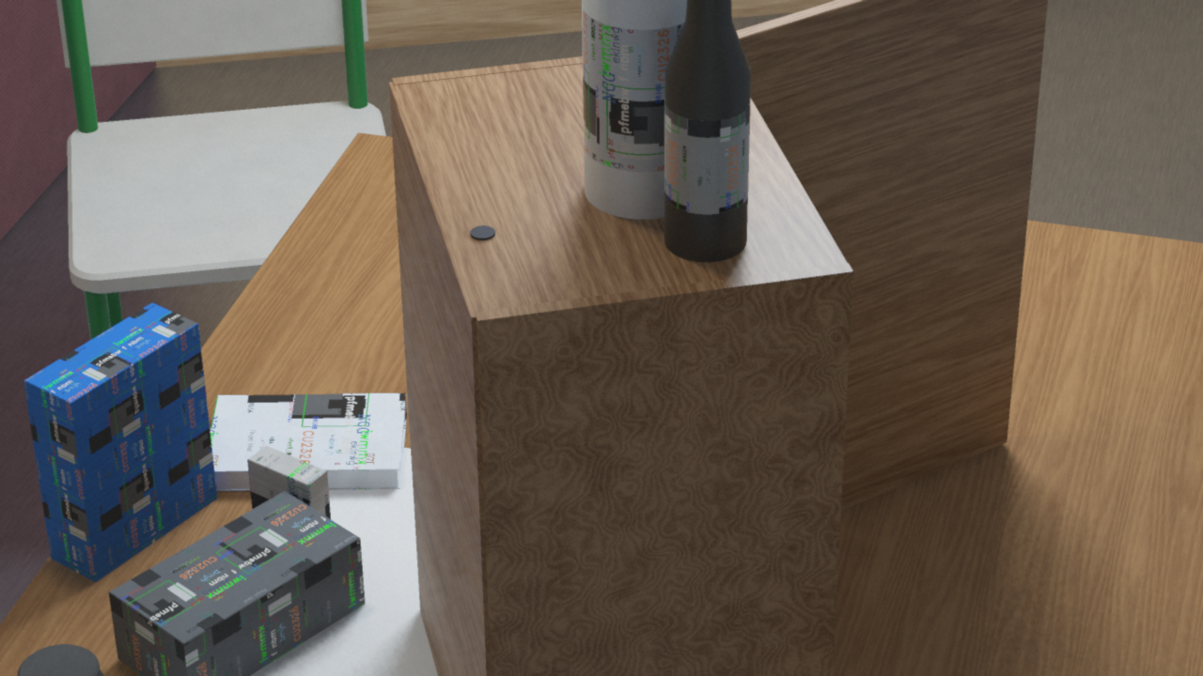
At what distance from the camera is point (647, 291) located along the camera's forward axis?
187.8 cm

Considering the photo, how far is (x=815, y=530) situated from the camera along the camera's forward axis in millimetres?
2020

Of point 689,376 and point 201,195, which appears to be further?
point 201,195

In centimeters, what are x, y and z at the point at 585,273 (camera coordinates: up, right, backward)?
(4.6, -1.2, -190.0)

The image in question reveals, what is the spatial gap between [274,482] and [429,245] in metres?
0.527

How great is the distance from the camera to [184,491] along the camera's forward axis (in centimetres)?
254.5

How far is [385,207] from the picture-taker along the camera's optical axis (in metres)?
3.051

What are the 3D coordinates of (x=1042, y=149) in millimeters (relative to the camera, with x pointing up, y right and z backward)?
(325, 761, -4612)

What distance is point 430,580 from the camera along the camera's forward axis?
2322 millimetres

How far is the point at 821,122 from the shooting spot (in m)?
2.301

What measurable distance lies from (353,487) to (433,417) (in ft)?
1.560

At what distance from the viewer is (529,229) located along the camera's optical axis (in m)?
1.951

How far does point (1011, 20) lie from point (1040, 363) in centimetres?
51.7

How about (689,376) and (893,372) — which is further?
(893,372)

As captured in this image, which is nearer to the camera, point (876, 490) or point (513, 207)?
point (513, 207)

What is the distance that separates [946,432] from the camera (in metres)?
2.592

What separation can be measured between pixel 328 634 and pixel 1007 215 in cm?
73.7
